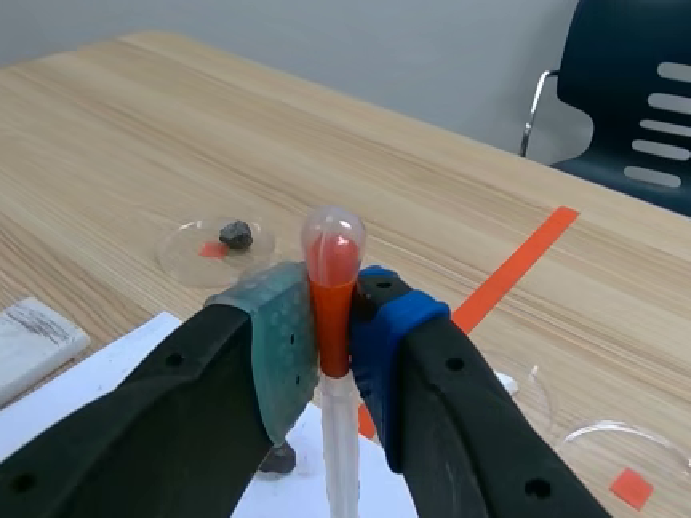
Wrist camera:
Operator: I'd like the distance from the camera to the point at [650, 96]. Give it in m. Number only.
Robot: 1.091
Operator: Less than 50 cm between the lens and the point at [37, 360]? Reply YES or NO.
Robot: YES.
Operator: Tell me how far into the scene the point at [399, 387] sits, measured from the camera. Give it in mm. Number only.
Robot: 99
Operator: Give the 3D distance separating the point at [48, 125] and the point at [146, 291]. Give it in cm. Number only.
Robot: 31.2
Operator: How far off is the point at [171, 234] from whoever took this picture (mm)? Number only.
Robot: 533
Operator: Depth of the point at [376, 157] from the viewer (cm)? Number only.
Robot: 64.7
